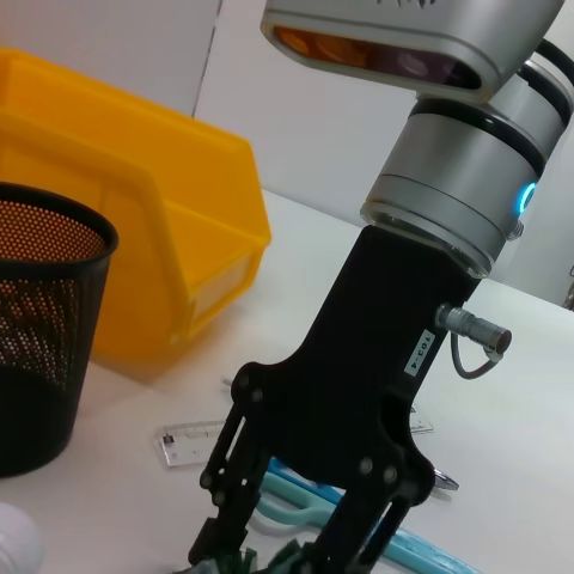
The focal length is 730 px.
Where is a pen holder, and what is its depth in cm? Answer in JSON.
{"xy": [29, 335], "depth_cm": 29.1}
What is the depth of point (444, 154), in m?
0.246
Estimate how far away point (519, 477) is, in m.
0.452
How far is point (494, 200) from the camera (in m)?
0.245
